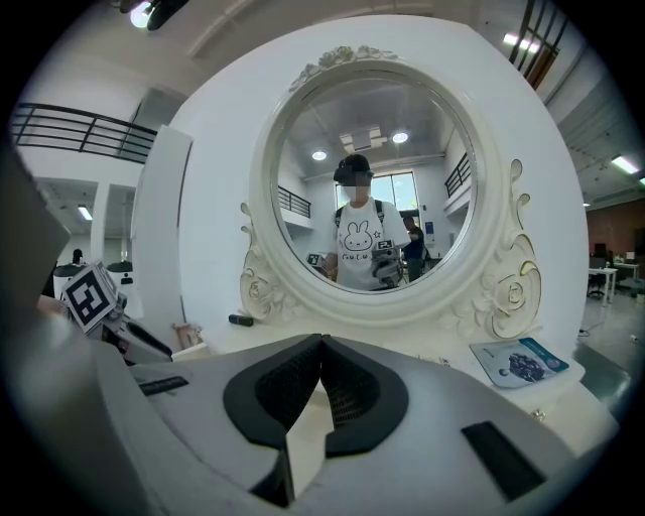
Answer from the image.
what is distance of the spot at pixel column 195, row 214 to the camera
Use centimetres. approximately 56.8 centimetres
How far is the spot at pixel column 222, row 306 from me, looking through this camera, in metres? approximately 0.468 metres
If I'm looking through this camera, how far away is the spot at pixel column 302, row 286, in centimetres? approximately 28.6 centimetres
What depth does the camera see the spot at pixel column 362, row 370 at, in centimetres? approximately 6.6 centimetres
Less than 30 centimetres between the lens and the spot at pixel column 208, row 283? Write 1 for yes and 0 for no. 0
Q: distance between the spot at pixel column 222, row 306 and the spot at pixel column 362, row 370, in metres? approximately 0.564 metres
